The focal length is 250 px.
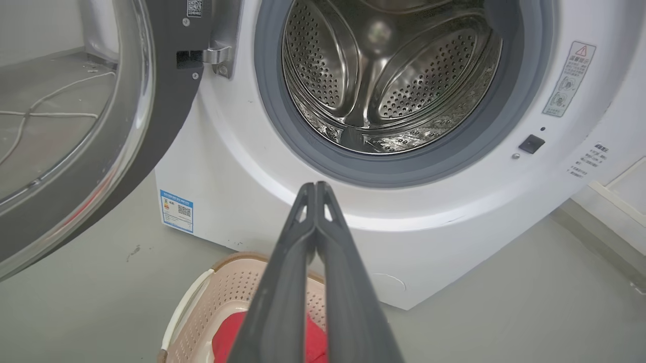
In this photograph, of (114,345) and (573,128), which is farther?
(114,345)

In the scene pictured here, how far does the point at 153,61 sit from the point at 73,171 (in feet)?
0.453

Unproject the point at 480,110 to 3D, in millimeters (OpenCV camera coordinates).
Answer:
(224, -91, 345)

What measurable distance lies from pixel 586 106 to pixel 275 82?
1.228 feet

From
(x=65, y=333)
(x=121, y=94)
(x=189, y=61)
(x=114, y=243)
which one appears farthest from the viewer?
(x=114, y=243)

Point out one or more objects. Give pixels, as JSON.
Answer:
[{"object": "thin cable", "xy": [46, 114]}, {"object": "basket", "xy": [202, 313]}]

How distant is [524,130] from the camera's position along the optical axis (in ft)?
1.011

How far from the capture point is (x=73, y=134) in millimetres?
220

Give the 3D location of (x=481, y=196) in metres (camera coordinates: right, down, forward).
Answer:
(0.242, 0.032, 0.372)

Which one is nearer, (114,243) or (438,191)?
(438,191)

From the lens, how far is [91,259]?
47.6cm

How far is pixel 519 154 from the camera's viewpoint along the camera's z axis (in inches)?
12.87

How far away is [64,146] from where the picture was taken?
218 mm

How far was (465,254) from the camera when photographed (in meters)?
0.435

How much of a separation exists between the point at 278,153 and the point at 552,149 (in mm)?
376

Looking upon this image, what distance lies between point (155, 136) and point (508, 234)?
1.701ft

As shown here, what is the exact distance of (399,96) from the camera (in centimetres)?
68.6

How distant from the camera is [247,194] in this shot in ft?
1.433
